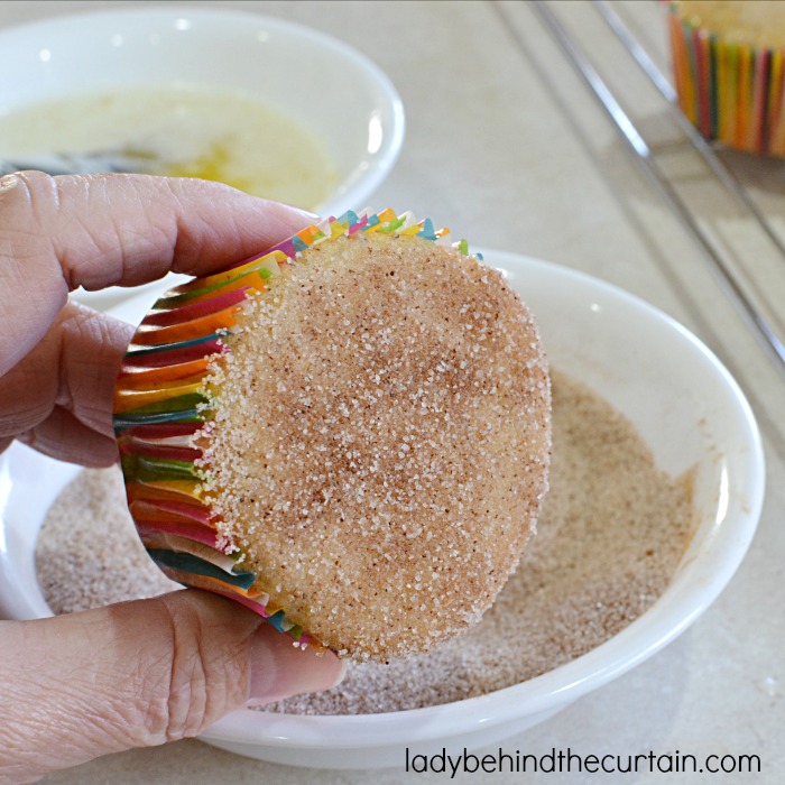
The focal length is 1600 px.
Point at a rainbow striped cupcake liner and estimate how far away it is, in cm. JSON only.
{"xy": [187, 411], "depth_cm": 24.1}
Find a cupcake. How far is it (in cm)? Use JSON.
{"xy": [340, 435], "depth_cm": 24.5}
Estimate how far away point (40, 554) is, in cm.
30.3
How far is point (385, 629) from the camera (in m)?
0.250
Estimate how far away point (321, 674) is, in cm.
25.8
